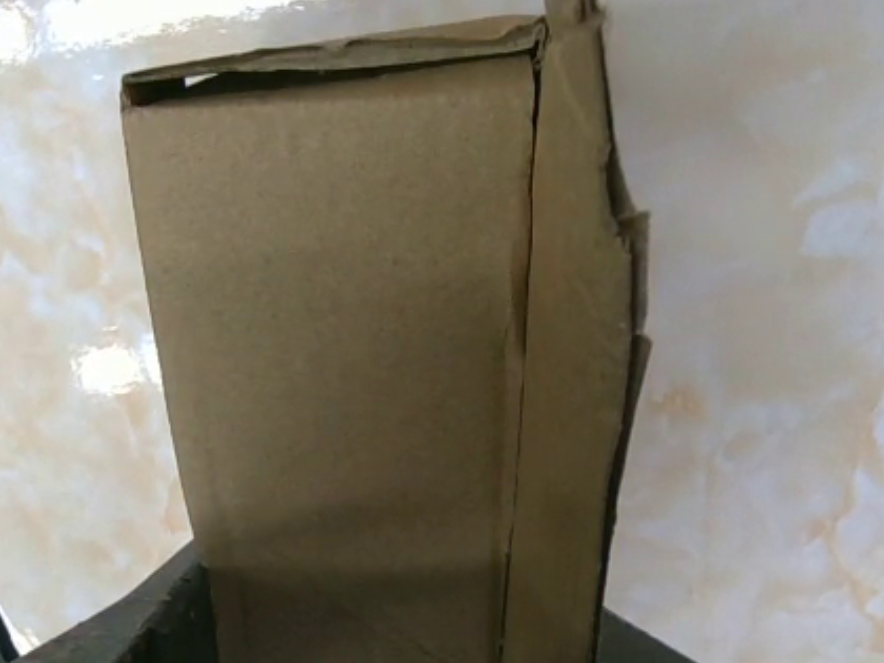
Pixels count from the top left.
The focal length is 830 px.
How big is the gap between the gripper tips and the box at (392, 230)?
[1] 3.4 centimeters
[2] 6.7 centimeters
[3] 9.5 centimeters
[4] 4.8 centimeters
2
